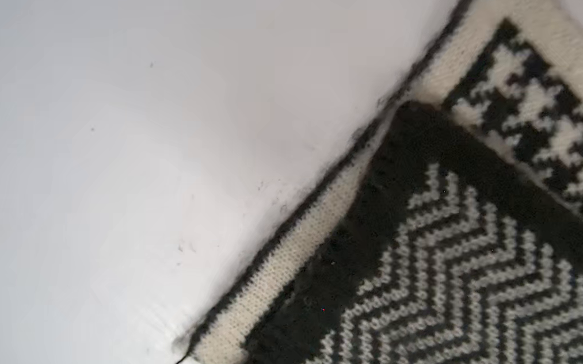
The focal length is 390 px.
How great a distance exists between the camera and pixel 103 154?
17.7cm

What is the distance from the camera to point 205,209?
173 mm

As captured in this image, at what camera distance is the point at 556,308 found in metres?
0.156

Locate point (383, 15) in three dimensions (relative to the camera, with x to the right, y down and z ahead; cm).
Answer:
(4.0, -6.5, 16.7)

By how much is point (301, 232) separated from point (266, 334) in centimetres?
4.5

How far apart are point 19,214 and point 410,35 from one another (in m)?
0.183

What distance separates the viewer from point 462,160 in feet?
0.517

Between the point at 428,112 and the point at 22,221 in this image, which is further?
the point at 22,221

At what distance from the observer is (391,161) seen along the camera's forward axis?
15.9cm

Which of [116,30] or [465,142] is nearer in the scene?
[465,142]

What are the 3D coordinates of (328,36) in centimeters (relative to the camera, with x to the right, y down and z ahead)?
(1.7, -5.7, 16.9)

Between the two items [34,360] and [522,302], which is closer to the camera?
[522,302]

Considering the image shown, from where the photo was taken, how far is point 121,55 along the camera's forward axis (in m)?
0.177

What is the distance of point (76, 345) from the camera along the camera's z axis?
0.578ft

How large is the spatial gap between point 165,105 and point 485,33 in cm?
13.9

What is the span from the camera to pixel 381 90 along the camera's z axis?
0.548ft

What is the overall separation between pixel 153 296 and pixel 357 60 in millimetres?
131

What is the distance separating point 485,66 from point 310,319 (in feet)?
0.410

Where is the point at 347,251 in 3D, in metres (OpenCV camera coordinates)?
(0.024, 0.028, 0.158)

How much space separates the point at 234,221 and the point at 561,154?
145 mm

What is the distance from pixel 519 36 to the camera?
0.161m
